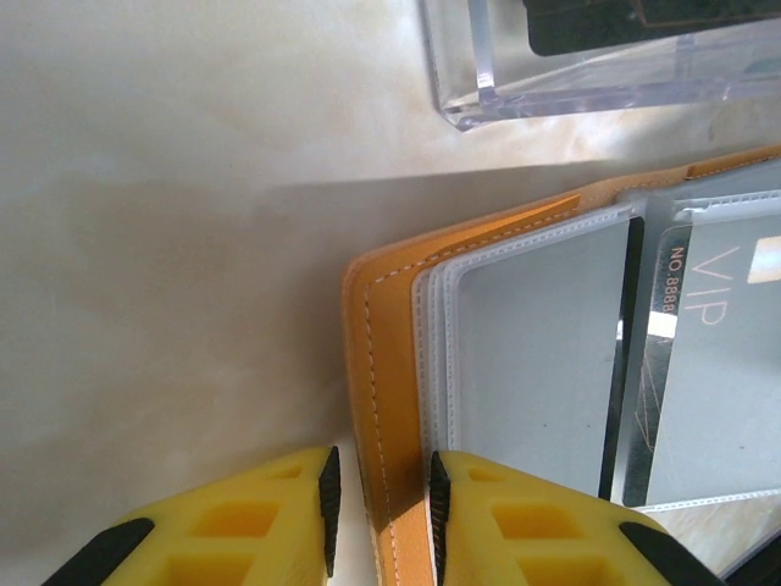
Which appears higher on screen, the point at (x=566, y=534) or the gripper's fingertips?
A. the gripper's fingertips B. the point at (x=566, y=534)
A

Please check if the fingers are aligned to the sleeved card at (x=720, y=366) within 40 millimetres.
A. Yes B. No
B

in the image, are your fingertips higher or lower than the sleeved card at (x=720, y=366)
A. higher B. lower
B

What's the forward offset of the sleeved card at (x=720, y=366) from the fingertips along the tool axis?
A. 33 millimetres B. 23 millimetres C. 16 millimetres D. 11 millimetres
A

